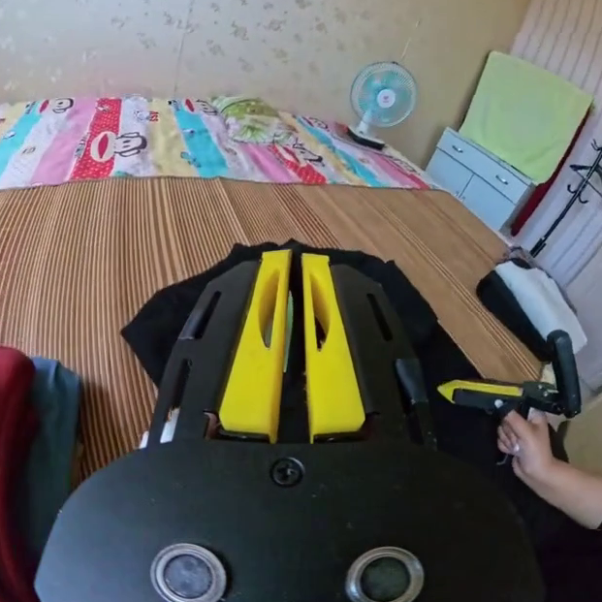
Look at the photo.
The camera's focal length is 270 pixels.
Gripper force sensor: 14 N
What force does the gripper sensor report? 14 N
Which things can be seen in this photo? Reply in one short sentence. A gripper, a black garment, a striped brown mat, a cartoon-print cloth, a fan, a cabinet, folded cloths and a hand are in view.
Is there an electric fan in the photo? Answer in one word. Yes
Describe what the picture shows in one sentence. A black gripper with yellow jaws is over dark clothing on a brown striped surface in a bedroom, while a hand at the right holds a black and yellow device.
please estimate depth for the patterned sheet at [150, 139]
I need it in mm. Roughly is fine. 686 mm
